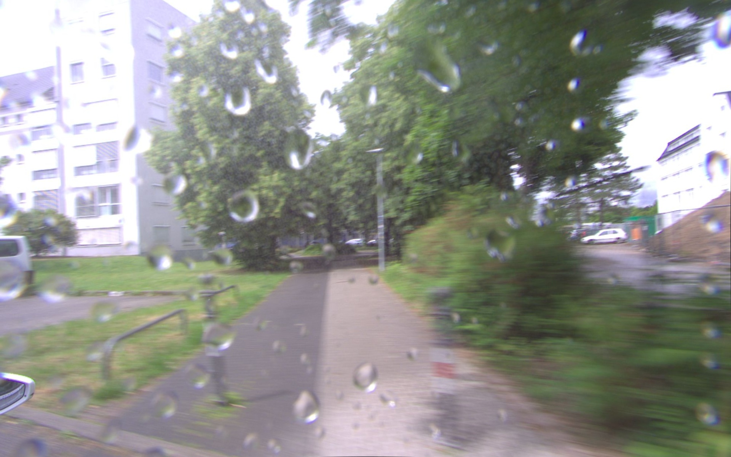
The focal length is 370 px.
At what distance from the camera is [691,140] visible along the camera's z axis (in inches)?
2908

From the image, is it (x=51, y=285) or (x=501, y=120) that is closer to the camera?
(x=501, y=120)

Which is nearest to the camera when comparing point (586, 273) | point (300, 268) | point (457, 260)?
point (586, 273)

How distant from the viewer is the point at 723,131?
53583 mm

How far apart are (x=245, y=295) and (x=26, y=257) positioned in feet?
31.6

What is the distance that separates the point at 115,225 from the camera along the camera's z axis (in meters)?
27.9

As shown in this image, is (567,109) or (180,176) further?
(180,176)

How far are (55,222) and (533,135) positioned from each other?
30.3m

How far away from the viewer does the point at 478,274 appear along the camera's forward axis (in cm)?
464

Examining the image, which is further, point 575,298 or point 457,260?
point 457,260

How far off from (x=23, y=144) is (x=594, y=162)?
40.9m

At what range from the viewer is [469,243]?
536cm

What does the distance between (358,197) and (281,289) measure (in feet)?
22.8

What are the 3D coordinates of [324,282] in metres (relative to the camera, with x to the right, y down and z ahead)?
(-1.33, 1.42, 11.91)

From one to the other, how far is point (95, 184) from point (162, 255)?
7138 millimetres

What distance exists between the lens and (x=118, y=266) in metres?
20.3

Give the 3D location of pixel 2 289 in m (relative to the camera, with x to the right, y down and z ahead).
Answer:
(-11.60, 1.64, 11.92)

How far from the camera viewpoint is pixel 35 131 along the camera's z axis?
30.3 metres

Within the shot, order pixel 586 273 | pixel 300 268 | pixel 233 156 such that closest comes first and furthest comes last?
1. pixel 586 273
2. pixel 233 156
3. pixel 300 268

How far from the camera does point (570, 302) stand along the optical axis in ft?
13.7

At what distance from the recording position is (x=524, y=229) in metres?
5.18

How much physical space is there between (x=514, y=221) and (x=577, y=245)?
112 centimetres

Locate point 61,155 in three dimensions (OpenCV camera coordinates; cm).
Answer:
(-2395, -602, 2945)
